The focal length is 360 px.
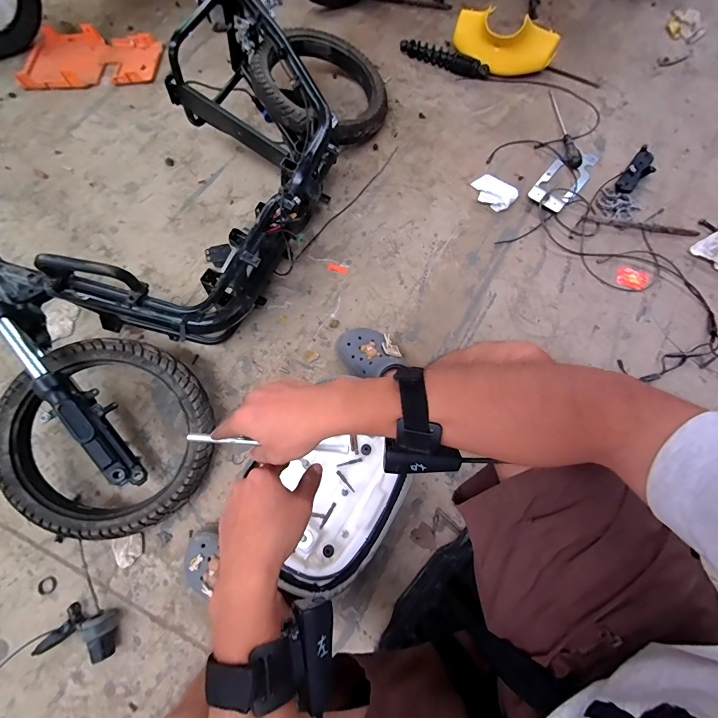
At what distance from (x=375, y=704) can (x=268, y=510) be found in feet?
0.726

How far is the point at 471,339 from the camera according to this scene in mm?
821

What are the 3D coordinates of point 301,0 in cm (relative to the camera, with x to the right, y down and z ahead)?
(-19.8, -122.2, 122.7)

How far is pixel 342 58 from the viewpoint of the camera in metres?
1.036

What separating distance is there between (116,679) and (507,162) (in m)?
1.422

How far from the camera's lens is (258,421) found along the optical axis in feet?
1.075

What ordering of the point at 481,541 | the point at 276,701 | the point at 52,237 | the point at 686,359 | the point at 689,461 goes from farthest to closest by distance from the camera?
1. the point at 52,237
2. the point at 686,359
3. the point at 481,541
4. the point at 276,701
5. the point at 689,461

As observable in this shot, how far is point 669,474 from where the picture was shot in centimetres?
21.3

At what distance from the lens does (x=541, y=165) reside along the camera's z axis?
991 millimetres

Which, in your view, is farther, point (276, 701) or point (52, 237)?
point (52, 237)

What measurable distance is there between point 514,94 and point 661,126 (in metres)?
0.432

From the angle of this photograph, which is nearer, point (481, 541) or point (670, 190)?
point (481, 541)

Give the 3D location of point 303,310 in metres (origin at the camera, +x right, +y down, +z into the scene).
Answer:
(-0.133, -0.116, 0.857)

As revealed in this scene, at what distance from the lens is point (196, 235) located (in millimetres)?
929

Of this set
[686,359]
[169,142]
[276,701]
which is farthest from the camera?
[169,142]

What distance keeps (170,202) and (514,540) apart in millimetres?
1084

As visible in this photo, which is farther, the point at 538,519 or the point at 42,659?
the point at 42,659

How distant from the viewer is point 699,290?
0.866m

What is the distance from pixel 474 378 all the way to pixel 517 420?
0.144ft

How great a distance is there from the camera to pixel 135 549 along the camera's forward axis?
2.280ft

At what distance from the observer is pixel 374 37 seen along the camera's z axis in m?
1.155

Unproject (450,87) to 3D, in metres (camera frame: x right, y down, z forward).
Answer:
(0.275, -0.820, 1.088)

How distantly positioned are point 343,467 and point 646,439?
1.709 feet
